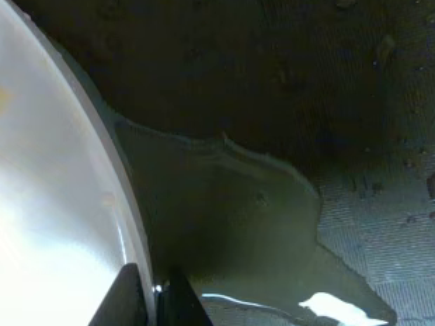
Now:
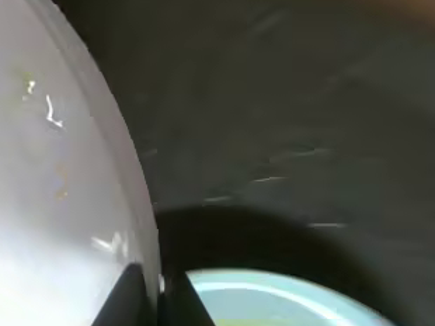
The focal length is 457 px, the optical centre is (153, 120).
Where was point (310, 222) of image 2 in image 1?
out of view
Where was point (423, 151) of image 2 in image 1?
out of view
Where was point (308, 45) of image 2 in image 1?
out of view
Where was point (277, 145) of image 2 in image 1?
out of view
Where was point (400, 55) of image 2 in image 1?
out of view
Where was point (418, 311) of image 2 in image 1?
out of view
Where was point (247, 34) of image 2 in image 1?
out of view
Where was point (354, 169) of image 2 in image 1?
out of view
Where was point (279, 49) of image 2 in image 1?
out of view
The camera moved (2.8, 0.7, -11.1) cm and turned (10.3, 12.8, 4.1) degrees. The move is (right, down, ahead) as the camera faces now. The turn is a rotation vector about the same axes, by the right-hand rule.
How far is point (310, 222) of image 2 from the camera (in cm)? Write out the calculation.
Same point in image 1: out of view, so can't triangulate
Depth ≈ 19.7 cm
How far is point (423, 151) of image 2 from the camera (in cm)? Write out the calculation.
Same point in image 1: out of view, so can't triangulate
Depth ≈ 19.2 cm
